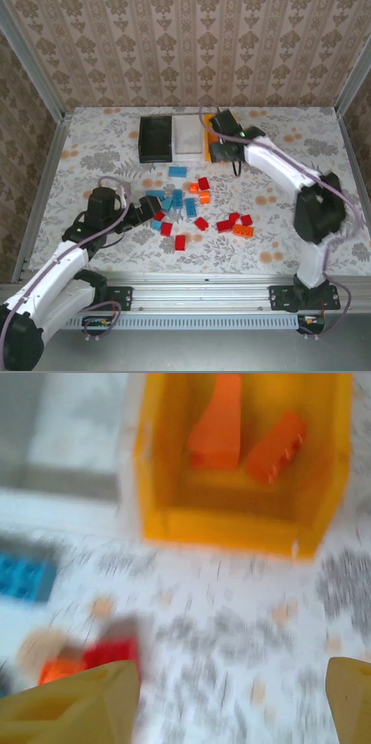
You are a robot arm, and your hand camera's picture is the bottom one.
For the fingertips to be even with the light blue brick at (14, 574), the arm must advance 119 millimetres.
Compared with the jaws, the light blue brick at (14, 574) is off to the left.
